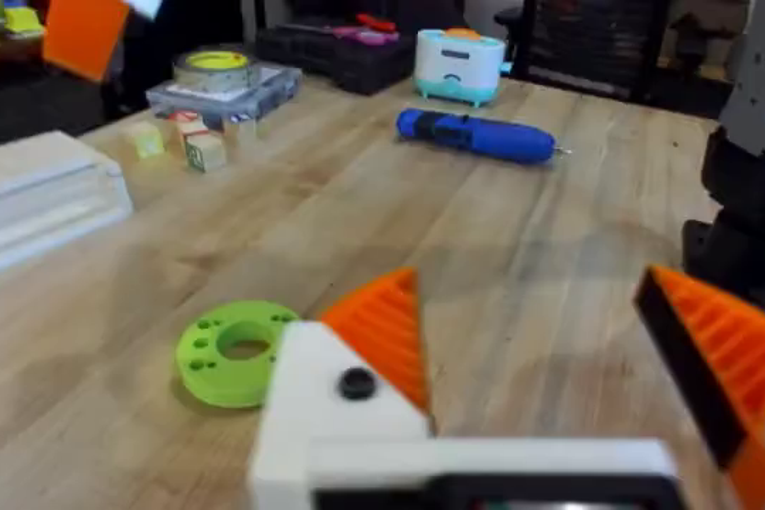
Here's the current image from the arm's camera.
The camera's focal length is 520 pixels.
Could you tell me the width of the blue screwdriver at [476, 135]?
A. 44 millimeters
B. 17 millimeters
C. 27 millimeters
A
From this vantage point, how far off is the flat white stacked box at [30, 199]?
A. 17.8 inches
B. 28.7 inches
A
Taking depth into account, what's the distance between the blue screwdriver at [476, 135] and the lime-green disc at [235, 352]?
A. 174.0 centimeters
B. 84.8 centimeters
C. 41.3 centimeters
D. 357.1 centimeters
C
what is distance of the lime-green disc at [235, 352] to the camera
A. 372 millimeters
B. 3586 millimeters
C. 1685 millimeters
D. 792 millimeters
A
